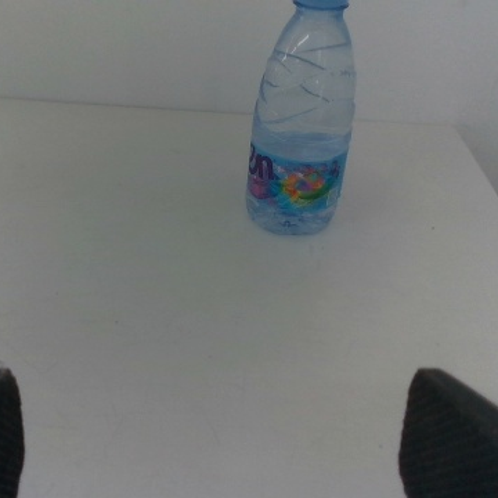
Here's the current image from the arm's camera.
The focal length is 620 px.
Distance from the claw tips to the bottle is estimated at 0.30m.
